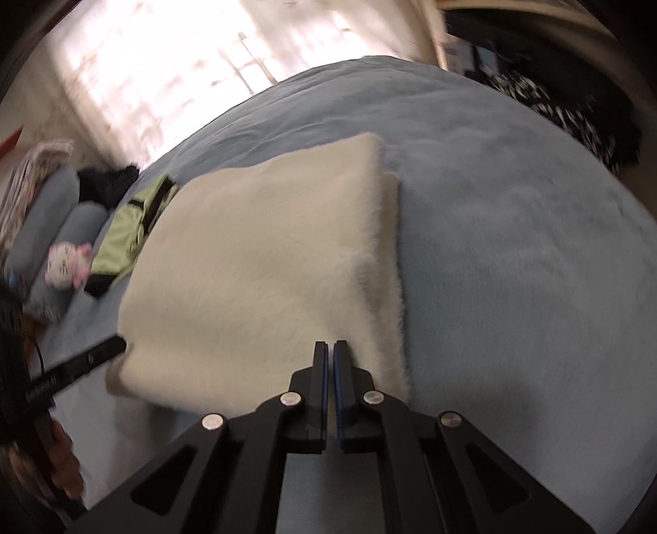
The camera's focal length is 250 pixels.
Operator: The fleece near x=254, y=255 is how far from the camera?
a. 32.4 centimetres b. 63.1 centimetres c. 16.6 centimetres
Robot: c.
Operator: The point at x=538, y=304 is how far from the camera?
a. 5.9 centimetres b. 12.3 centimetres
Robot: b.
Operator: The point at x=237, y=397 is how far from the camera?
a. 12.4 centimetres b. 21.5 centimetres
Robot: a.
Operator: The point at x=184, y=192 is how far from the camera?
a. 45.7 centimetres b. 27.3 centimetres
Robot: b.
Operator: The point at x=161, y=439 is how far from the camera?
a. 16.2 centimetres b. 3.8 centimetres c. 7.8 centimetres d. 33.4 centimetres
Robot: a.
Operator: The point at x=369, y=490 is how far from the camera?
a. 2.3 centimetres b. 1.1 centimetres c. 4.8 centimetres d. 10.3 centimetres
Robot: d.
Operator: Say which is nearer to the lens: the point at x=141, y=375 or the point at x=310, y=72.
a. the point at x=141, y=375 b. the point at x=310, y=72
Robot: a.
